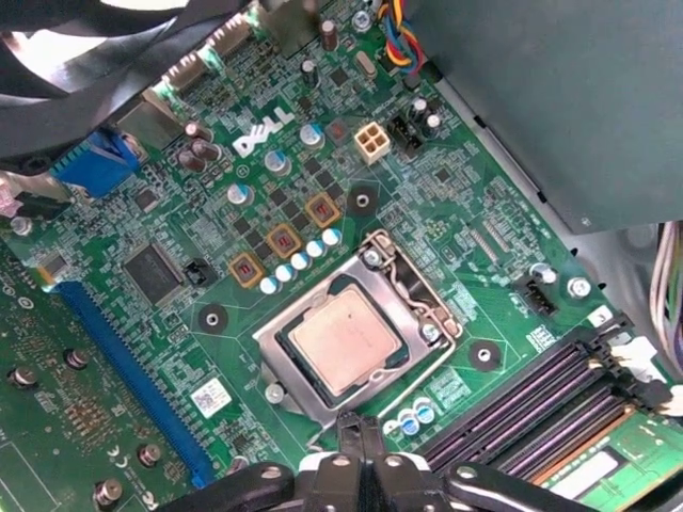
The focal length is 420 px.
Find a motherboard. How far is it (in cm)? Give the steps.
Pixel: (326, 253)
Endpoints: (164, 401), (486, 151)
Span in pixels = √((486 - 164)² + (401 - 151)²) = 408 px
Physical span ≈ 16.2 cm
Distance = focal length × physical span / span in pixels = 420 × 16.2 / 408 = 16.7 cm
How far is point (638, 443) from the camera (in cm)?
13.6
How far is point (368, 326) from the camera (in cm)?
15.9
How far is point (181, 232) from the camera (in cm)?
17.0
